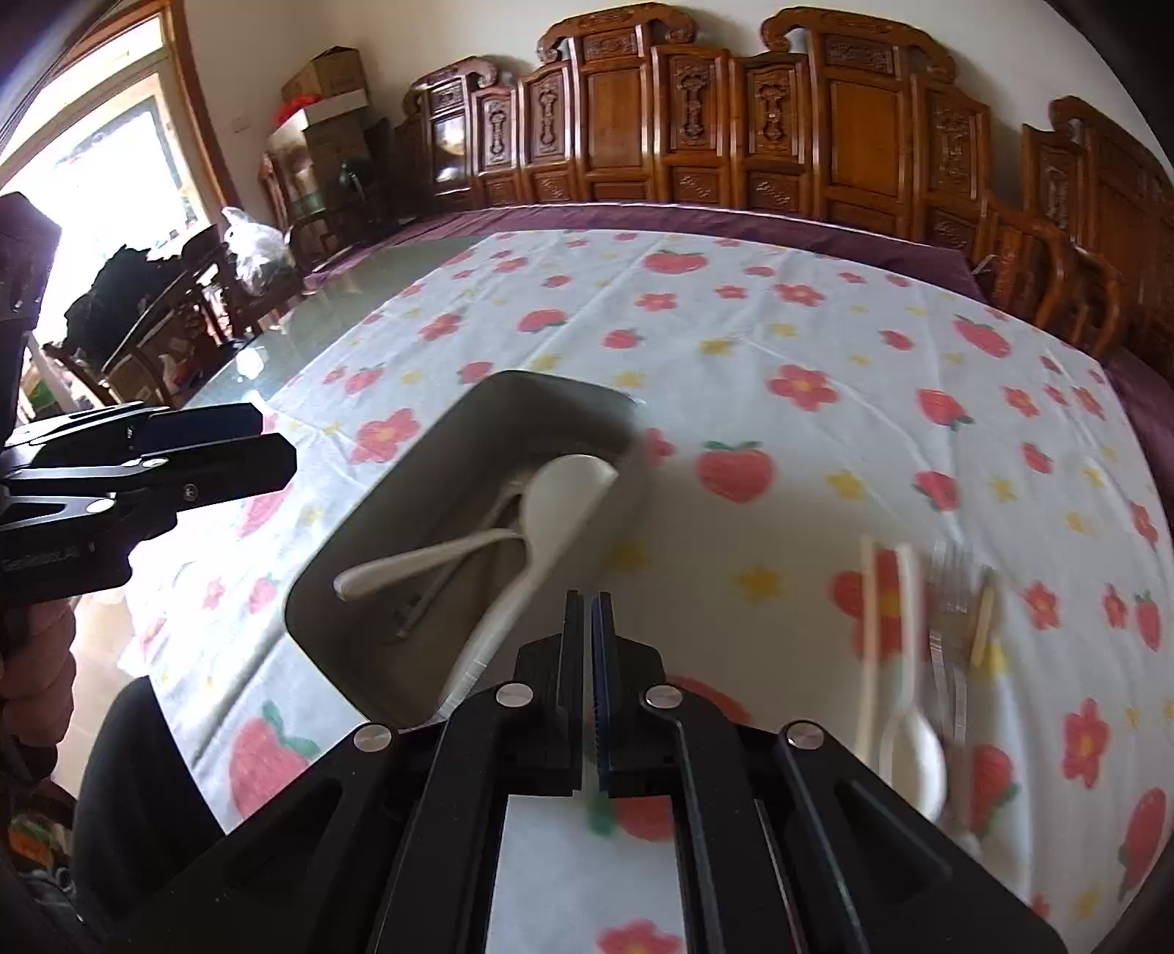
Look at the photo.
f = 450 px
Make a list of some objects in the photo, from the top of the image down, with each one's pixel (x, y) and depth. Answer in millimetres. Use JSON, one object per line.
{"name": "wooden chair", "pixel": [318, 241], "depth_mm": 1315}
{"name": "white plastic bag", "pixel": [262, 255], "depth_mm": 1298}
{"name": "gray rectangular tray", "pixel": [445, 484], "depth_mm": 282}
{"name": "white spoon", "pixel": [554, 504], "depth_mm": 244}
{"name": "metal fork", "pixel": [952, 632], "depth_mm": 172}
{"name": "white spoon", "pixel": [912, 761], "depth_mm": 140}

